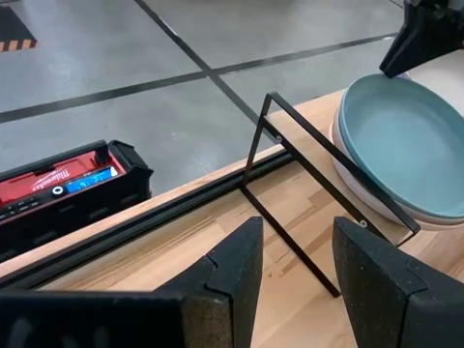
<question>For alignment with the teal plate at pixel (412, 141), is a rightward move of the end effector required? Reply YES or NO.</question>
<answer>YES.</answer>
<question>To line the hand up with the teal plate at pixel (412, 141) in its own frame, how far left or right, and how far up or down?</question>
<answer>Right by 15.0 cm; down by 3.0 cm.</answer>
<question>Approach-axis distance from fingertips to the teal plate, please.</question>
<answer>25.8 cm.</answer>
